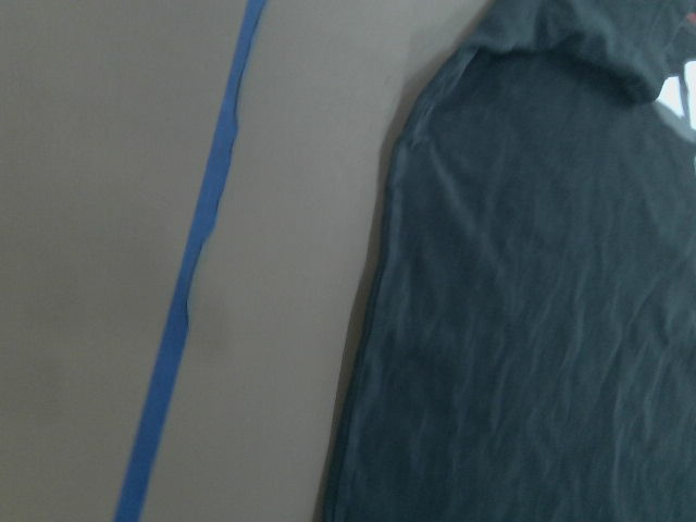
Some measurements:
The point at 538,290 lies at roughly 0.303 m from the camera.
The range from the camera to the point at 26,257 is 0.190 m.
From where the picture was taken, the point at 421,387 is about 0.266 m away.
From where the picture was taken, the point at 497,108 is about 0.295 m away.
The depth at the point at 380,281 is 0.259 m.
The real-world distance between the point at 523,461 and the point at 497,108 is approximately 0.207 m.
